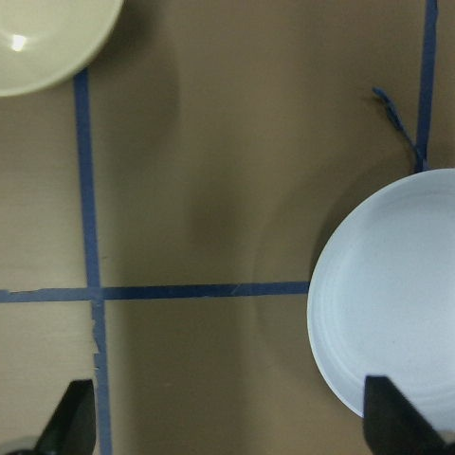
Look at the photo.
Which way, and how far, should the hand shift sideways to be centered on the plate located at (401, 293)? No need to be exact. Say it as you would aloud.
Fifteen centimetres to the right
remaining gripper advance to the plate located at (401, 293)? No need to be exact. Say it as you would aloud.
Eighteen centimetres
